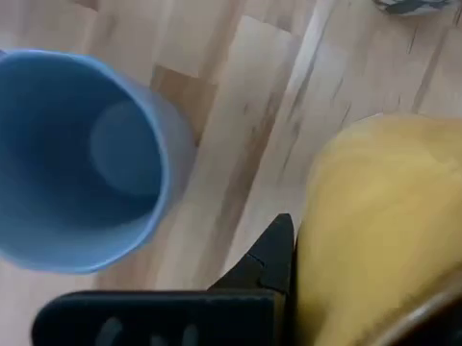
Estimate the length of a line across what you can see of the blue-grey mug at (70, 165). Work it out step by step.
Physical size ≈ 8.6 cm
Edges: (55, 271), (87, 57)
Size in the image = √((87 − 55)² + (271 − 57)²) = 216 px
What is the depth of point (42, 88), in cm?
13.4
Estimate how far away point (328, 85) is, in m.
0.216
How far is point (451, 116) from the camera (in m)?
0.225
